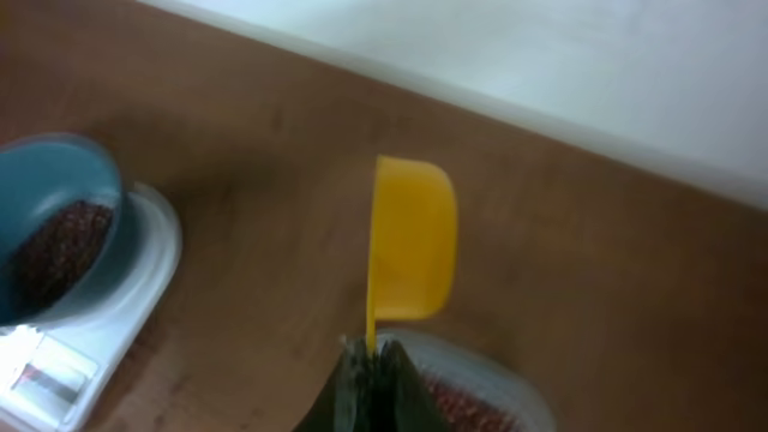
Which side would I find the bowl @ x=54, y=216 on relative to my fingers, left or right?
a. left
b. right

a. left

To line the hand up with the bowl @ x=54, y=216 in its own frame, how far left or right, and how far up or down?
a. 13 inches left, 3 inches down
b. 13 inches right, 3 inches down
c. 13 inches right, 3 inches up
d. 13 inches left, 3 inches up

a. 13 inches left, 3 inches down

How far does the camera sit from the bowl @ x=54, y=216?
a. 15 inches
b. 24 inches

a. 15 inches

